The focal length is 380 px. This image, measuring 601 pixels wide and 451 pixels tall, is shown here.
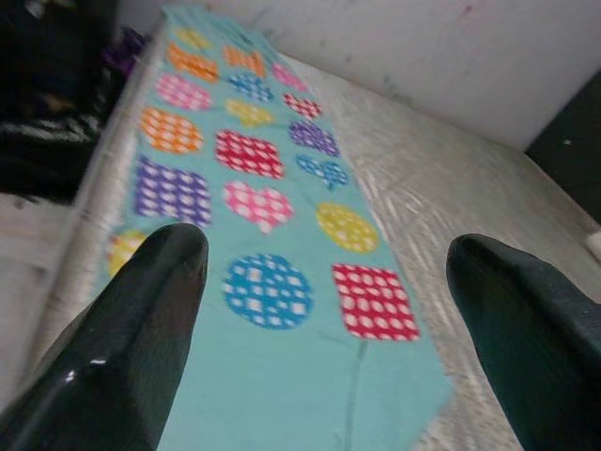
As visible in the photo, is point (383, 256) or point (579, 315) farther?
point (383, 256)

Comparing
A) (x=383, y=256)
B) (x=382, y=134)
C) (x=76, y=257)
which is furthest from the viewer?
(x=382, y=134)

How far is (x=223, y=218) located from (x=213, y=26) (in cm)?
83.1

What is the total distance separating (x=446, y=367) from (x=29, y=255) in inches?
34.87

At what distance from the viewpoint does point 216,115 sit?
0.797 metres

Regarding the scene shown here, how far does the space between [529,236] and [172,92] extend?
1002mm

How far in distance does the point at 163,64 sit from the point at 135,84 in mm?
114

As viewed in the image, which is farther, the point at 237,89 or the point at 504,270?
the point at 237,89

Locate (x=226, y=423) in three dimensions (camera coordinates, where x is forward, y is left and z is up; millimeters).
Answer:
(368, 76, -193)

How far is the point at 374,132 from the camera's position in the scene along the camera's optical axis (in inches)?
45.44

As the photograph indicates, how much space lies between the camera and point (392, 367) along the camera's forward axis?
504mm

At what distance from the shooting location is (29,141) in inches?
35.31

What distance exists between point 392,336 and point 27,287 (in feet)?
2.485

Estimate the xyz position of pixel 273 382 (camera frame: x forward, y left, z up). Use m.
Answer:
(0.419, 0.035, -0.175)

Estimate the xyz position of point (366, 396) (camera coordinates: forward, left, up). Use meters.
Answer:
(0.455, -0.074, -0.205)

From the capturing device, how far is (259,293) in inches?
19.90

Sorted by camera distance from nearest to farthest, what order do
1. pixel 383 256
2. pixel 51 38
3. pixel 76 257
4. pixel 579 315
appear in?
pixel 579 315 < pixel 76 257 < pixel 383 256 < pixel 51 38

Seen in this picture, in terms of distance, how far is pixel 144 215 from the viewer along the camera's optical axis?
1.666 ft

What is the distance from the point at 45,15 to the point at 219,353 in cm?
93.7

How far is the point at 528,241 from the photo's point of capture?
1.037 meters

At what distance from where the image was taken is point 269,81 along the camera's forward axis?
3.424 feet

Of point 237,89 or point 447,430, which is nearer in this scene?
point 447,430

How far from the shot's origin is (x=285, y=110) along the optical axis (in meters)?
0.967
